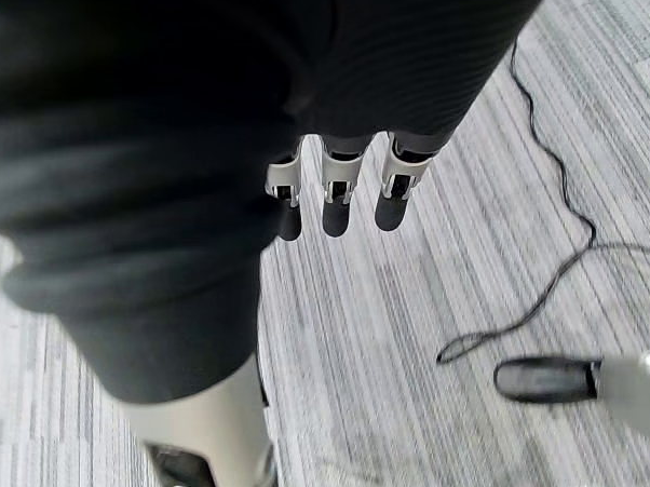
Query: Along the viewing direction, how far away is pixel 302,88? Use cm. Number only.
Result: 6.1
Query: How far back from the lens is pixel 292,312? Use cm. Number only.
Result: 59.1
Query: Pixel 497,106 further away than pixel 430,84? Return a boolean.
Result: true
